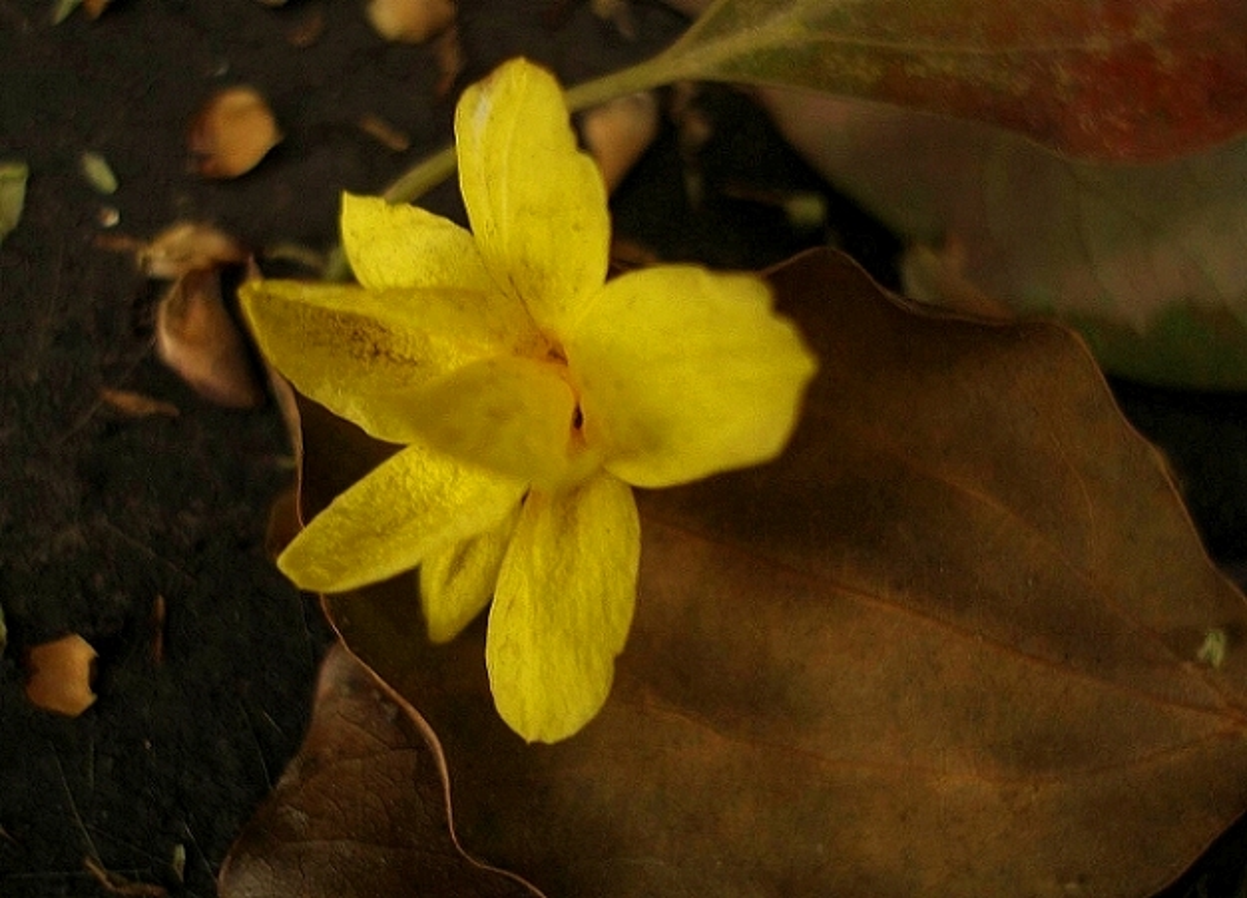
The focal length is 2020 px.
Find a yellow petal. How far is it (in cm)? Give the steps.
Pixel: (373, 343)
Edge pixels: (255, 339), (534, 337)
Size in pixels = √((534 − 255)² + (339 − 337)²) = 279 px
Physical size ≈ 1.5 cm
Depth = focal length × physical size ÷ size in pixels = 2020 × 1.5 ÷ 279 = 10.9 cm
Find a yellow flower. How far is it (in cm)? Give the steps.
Pixel: (524, 401)
Edge pixels: (506, 66), (536, 735)
Size in pixels = √((536 − 506)² + (735 − 66)²) = 670 px
Physical size ≈ 3.7 cm
Depth = focal length × physical size ÷ size in pixels = 2020 × 3.7 ÷ 670 = 11.2 cm
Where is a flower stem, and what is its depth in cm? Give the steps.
Pixel: (445, 158)
Edge pixels: (325, 265), (664, 54)
Size in pixels = √((664 − 325)² + (265 − 54)²) = 399 px
Physical size ≈ 2.6 cm
Depth = focal length × physical size ÷ size in pixels = 2020 × 2.6 ÷ 399 = 13.2 cm
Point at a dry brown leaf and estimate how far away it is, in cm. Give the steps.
Pixel: (206, 341)
Edge pixels: (174, 281), (240, 407)
Size in pixels = √((240 − 174)² + (407 − 281)²) = 142 px
Physical size ≈ 1.1 cm
Depth = focal length × physical size ÷ size in pixels = 2020 × 1.1 ÷ 142 = 15.6 cm
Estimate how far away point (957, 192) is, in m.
0.138
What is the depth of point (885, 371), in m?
0.126
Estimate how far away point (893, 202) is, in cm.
14.1
